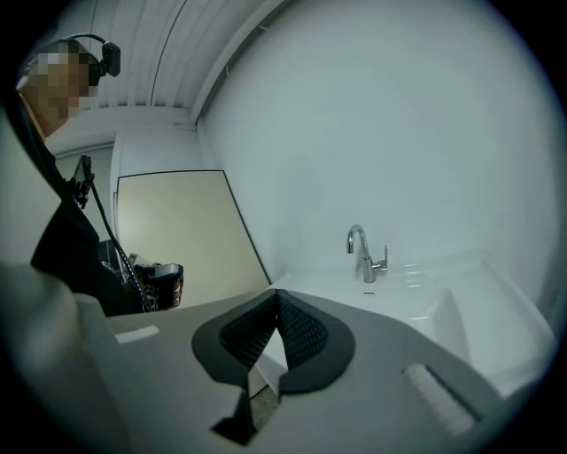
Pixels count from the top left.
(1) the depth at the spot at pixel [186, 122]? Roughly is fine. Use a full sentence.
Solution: Along the camera's viewing axis, the spot at pixel [186, 122] is 132cm out.
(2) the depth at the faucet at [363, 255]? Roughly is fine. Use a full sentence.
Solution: Along the camera's viewing axis, the faucet at [363, 255] is 51cm out.
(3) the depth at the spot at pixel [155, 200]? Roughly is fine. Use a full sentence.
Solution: Along the camera's viewing axis, the spot at pixel [155, 200] is 75cm out.
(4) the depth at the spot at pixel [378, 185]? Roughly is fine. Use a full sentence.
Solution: Along the camera's viewing axis, the spot at pixel [378, 185] is 47cm out.
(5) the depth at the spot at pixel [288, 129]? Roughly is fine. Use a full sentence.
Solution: Along the camera's viewing axis, the spot at pixel [288, 129] is 69cm out.
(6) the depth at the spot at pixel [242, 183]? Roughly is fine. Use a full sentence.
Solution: Along the camera's viewing axis, the spot at pixel [242, 183] is 107cm out.
